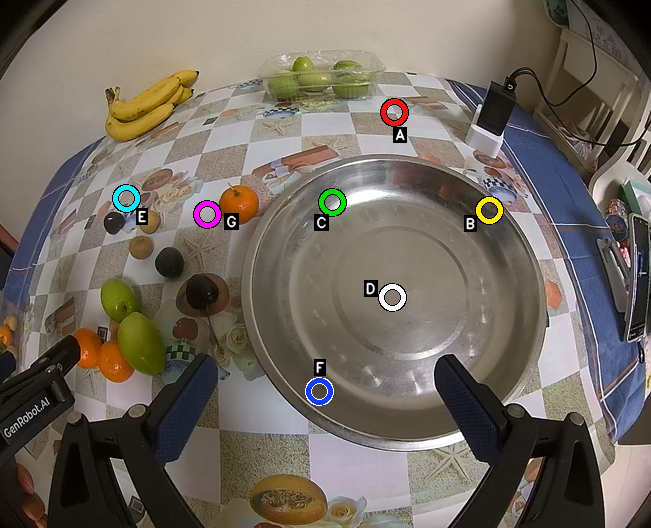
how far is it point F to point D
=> 8.9 cm
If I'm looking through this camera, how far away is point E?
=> 27.1 cm
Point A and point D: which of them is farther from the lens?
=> Point A
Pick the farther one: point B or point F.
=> Point B
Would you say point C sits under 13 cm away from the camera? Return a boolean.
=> False
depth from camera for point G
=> 24.1 cm
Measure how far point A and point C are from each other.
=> 21.2 cm
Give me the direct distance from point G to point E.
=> 16.6 cm
